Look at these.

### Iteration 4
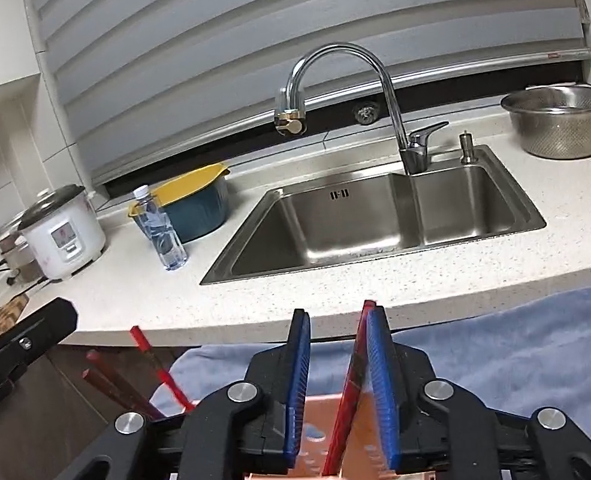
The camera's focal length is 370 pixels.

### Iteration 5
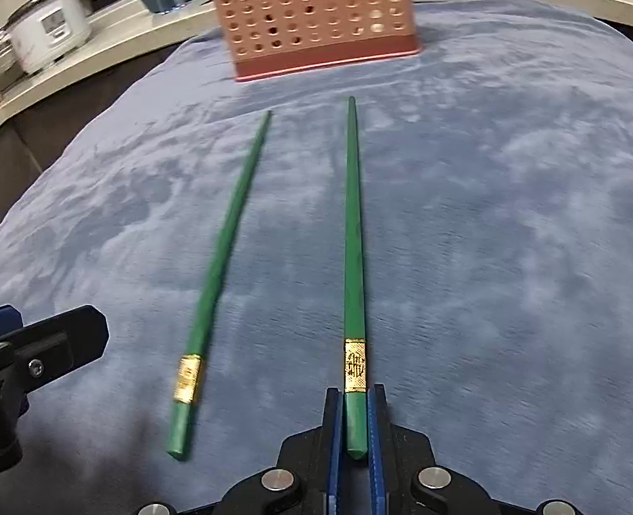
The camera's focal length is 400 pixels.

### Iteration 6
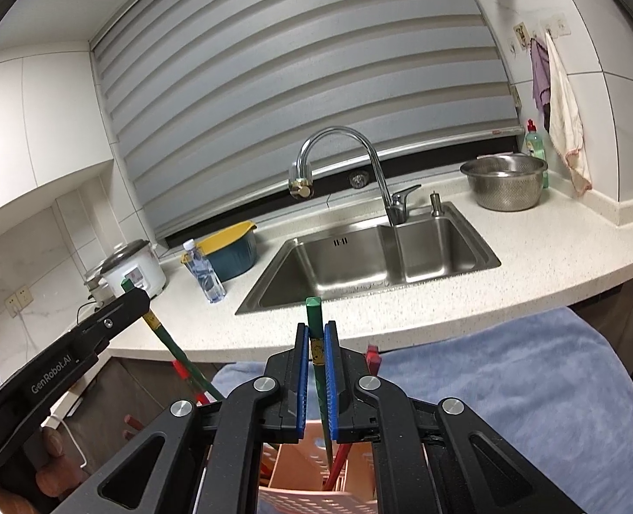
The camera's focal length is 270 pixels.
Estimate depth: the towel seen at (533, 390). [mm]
223 millimetres
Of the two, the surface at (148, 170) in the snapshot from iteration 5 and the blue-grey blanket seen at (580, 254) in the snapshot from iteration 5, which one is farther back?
The surface at (148, 170) in the snapshot from iteration 5
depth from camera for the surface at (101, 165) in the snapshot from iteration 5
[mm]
311 millimetres
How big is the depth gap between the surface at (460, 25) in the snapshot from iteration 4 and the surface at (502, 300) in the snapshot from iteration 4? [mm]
357 millimetres
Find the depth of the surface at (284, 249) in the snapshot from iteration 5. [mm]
184 millimetres
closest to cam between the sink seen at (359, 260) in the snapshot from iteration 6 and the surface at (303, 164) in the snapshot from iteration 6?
The surface at (303, 164) in the snapshot from iteration 6
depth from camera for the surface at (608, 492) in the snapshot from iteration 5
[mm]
82 millimetres
